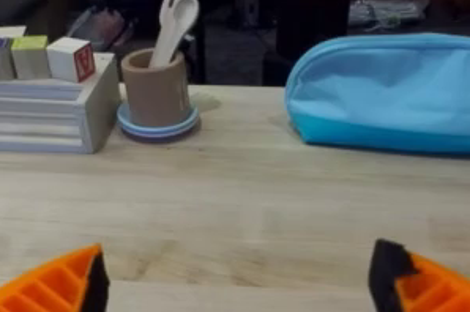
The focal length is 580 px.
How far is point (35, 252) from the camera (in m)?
0.427
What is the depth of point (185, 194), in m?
0.483
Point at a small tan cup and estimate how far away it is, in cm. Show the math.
Pixel: (155, 85)
Endpoints: (126, 91), (187, 83)
Size in the image = sqrt((187 - 126)^2 + (91 - 83)^2) = 62 px
Actual size ≈ 5.6 cm
Distance = focal length * actual size / size in the image = 580 * 5.6 / 62 = 52.4 cm
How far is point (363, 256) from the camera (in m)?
0.425
